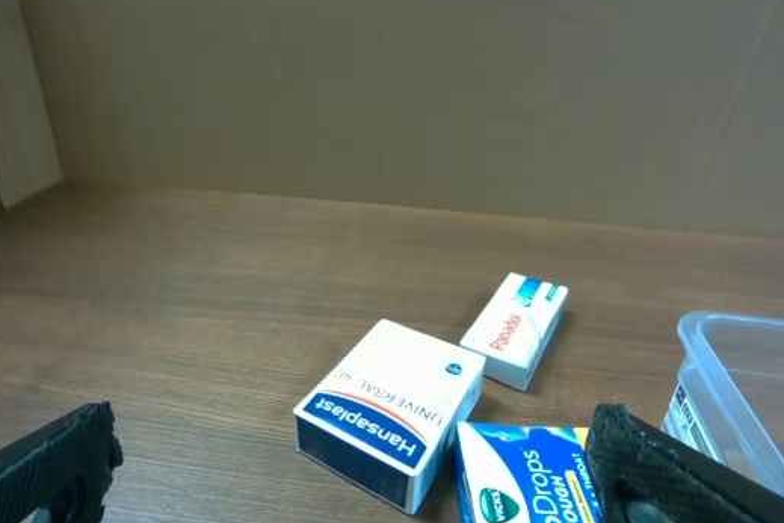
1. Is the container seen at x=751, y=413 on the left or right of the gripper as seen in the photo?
Right.
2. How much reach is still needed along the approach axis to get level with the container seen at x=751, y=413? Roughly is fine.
0.07 m.
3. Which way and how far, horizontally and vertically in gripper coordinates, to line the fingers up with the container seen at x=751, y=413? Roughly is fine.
0.16 m right / 0.07 m down.
